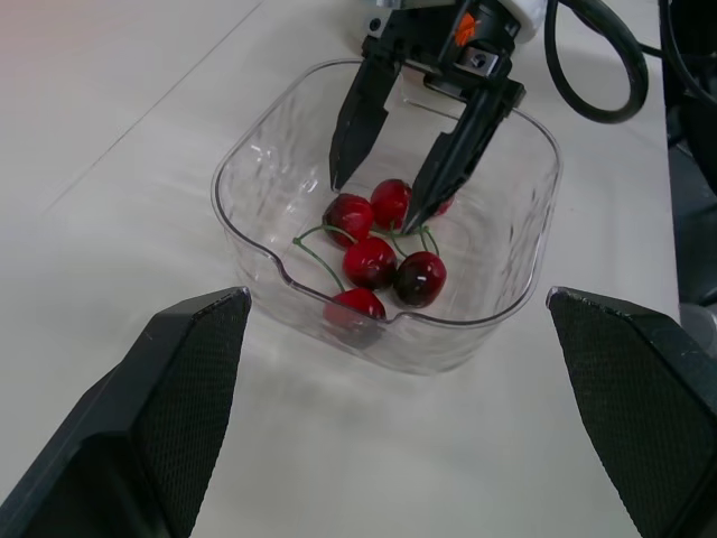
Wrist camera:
Query: Which of the point at (481, 114) and the cherries at (370, 259) is the camera farther from?
Result: the cherries at (370, 259)
Query: Give me the depth of the point at (674, 419).
Result: 0.062 m
Query: which one closer to camera, the point at (245, 52) or the point at (626, 361)?
Result: the point at (626, 361)
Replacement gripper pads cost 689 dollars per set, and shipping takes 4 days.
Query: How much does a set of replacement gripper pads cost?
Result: 689 dollars
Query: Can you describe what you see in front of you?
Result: A clear plastic container holding several red fruits with green stems sits on a white surface. Another black two-fingered gripper reaches into the container from above, with a black cable nearby. My own dark gripper fingers are visible at the lower left and right.
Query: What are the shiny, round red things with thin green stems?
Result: They are cherries.
Query: From this vantage point, how far off is the point at (638, 374)?
Result: 0.071 m
